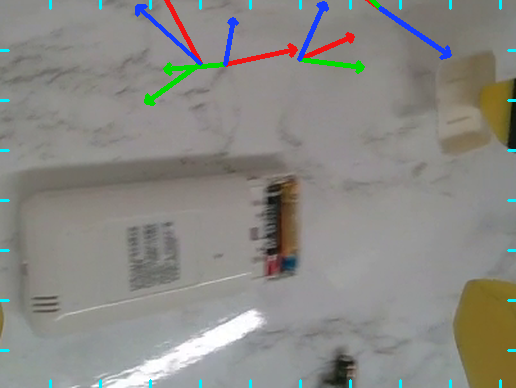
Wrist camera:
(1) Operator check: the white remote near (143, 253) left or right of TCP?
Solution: left
